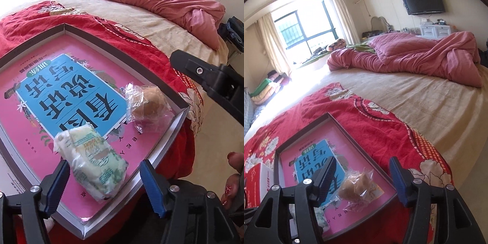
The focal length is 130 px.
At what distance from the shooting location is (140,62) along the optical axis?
247mm

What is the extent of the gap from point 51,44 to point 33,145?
20.9 centimetres

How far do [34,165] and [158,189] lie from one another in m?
0.144

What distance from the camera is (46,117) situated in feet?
0.530

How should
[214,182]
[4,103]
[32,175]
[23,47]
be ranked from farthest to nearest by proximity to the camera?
[214,182] → [23,47] → [4,103] → [32,175]

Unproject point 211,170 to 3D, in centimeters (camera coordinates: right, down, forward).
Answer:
(74.6, 37.7, 86.7)

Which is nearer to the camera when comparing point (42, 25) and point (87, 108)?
point (87, 108)

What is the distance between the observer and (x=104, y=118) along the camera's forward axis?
0.181 m

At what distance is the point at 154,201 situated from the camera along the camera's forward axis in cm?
7.7

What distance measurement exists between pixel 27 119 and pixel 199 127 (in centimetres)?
32.6

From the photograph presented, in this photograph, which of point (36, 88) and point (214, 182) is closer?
point (36, 88)

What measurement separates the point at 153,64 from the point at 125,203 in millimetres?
241

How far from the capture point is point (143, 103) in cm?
15.7

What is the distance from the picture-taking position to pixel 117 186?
0.403ft

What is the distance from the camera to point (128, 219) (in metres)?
0.152

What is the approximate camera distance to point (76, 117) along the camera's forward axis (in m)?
0.172

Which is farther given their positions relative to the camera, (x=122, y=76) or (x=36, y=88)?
(x=122, y=76)

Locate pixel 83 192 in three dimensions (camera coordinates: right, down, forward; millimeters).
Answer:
(-43, 82, 136)

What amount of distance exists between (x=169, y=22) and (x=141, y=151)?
524 mm

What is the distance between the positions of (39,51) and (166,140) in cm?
27.7

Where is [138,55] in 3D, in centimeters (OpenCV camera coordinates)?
(3.6, -13.5, 24.9)

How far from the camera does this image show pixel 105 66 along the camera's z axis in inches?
8.62

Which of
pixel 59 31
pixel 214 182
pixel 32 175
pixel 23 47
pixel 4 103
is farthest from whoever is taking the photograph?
pixel 214 182
